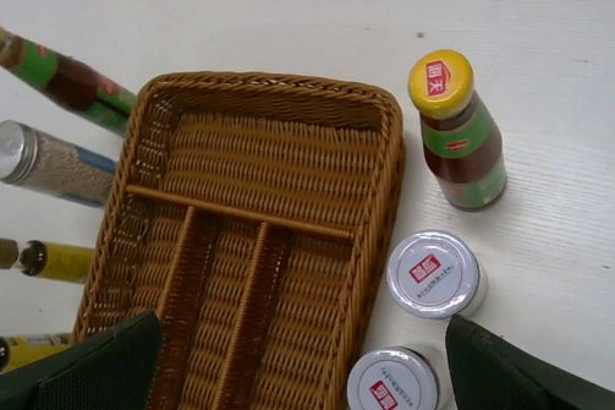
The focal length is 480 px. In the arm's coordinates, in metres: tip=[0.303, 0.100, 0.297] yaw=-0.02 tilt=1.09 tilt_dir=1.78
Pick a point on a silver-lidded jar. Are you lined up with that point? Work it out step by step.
Silver-lidded jar: pixel (22, 156)
Where the gripper would land if it went straight down: (446, 335)
Offset right in the image ≈ -0.345 m
Offset up in the image ≈ 0.155 m
Image right, in the arm's axes = (cos(yaw), sin(yaw)) = (cos(-0.02), sin(-0.02)) = (1.000, -0.020)
Image up, in the arm's axes = (-sin(yaw), cos(yaw)) = (0.020, 1.000)
Move = offset right * image right + offset up * image up = -0.345 * (1.000, -0.020) + 0.155 * (0.020, 1.000) = (-0.342, 0.162) m
Target = tip + move = (0.303, 0.100) + (-0.342, 0.162) = (-0.039, 0.262) m
Distance to move = sqrt((-0.342)^2 + 0.162^2) = 0.378 m
Lined up (within 0.02 m)? 0.378 >= 0.02, so no
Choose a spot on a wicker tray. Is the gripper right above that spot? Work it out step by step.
Wicker tray: pixel (256, 409)
Where the gripper would land if it went straight down: (446, 335)
Offset right in the image ≈ -0.180 m
Offset up in the image ≈ -0.071 m
Image right, in the arm's axes = (cos(yaw), sin(yaw)) = (cos(-0.02), sin(-0.02)) = (1.000, -0.020)
Image up, in the arm's axes = (-sin(yaw), cos(yaw)) = (0.020, 1.000)
Move = offset right * image right + offset up * image up = -0.180 * (1.000, -0.020) + (-0.071) * (0.020, 1.000) = (-0.181, -0.067) m
Target = tip + move = (0.303, 0.100) + (-0.181, -0.067) = (0.122, 0.033) m
Distance to move = sqrt((-0.181)^2 + (-0.067)^2) = 0.193 m
Lined up (within 0.02 m)? 0.193 >= 0.02, so no
